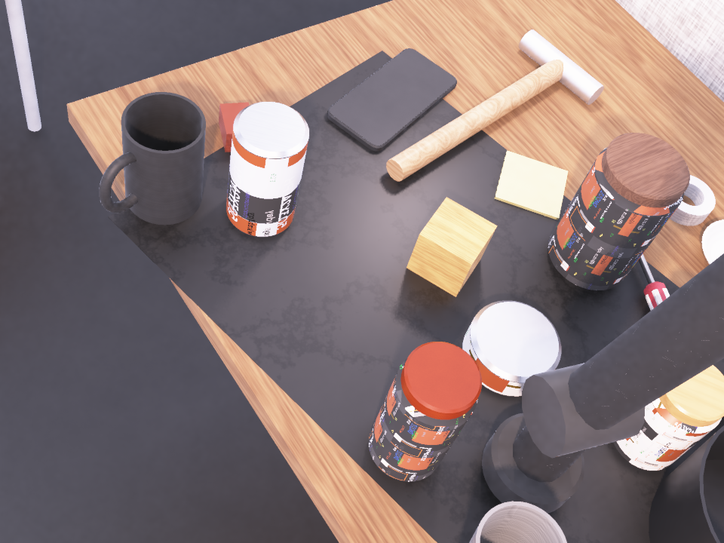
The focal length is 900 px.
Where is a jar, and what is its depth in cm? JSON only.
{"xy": [618, 210], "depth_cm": 79.9}
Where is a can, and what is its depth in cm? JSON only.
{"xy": [265, 167], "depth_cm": 77.6}
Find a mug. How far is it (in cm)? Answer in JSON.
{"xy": [157, 173], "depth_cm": 78.9}
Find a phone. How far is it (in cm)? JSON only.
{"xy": [391, 99], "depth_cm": 98.8}
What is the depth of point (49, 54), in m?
2.064
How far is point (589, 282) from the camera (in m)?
0.883
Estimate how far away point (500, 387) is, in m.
0.800
